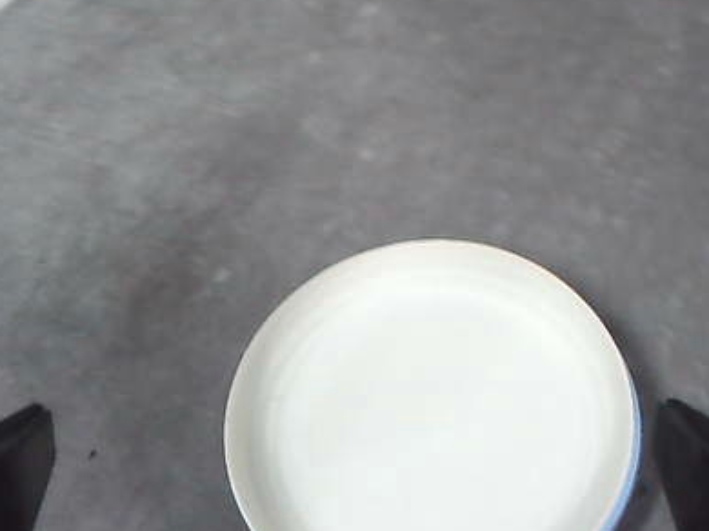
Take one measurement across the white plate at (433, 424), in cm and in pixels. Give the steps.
Real size ≈ 20.3 cm
Opposite edges: (249, 526), (613, 344)
Size in the image = √((613 - 249)² + (526 - 344)²) = 407 px
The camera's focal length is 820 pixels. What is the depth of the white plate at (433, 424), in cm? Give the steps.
Distance = focal length × real size / size in the image = 820 × 20.3 / 407 = 40.9 cm
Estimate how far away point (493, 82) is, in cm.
60.3
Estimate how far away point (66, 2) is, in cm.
86.2
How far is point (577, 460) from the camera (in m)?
0.40
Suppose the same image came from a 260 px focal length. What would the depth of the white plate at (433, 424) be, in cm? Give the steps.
Distance = focal length × real size / size in the image = 260 × 20.3 / 407 = 13.0 cm
